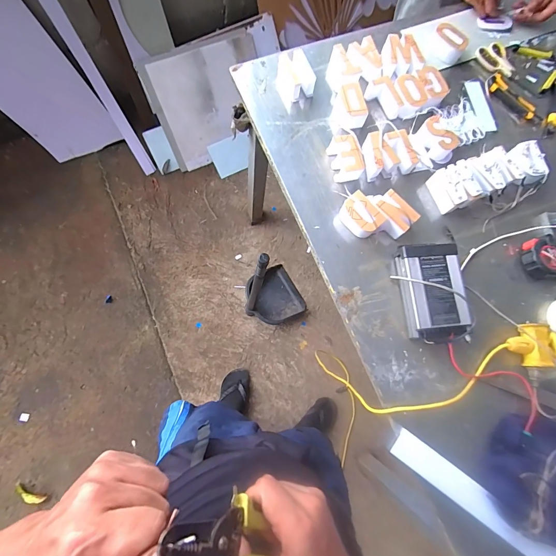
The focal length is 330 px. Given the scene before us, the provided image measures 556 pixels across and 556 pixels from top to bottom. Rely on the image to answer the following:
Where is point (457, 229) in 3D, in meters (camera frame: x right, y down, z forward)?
(0.399, -0.109, 0.737)

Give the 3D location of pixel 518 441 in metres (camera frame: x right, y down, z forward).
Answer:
(0.443, 0.301, 0.610)

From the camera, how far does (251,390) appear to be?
132.7 cm

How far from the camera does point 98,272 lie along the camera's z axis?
1.387 metres

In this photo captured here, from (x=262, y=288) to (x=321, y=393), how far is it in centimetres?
49.2

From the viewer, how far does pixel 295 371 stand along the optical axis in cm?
134.4

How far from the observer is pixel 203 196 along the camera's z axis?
4.987ft

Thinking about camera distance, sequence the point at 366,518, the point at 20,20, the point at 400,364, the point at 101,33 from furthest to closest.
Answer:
1. the point at 366,518
2. the point at 101,33
3. the point at 20,20
4. the point at 400,364

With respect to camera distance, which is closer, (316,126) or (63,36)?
(316,126)

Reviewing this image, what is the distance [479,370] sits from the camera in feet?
2.118

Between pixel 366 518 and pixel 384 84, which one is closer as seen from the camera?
pixel 384 84

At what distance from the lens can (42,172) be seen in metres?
1.488

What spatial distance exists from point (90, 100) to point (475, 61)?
1.387 metres

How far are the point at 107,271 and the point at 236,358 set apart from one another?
0.657 meters

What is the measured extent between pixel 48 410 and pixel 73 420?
0.340 feet

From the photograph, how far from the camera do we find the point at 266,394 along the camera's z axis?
131.8 centimetres

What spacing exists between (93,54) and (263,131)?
95.8 centimetres

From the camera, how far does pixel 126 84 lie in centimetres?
132.2

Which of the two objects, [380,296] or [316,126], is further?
[316,126]

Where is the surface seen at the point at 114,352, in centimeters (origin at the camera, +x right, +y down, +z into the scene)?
(-65.4, 29.6, 132.0)

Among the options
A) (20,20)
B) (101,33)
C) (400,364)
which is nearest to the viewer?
(400,364)

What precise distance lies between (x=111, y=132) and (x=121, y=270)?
0.634 m

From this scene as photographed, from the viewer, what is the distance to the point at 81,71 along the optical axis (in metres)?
1.252
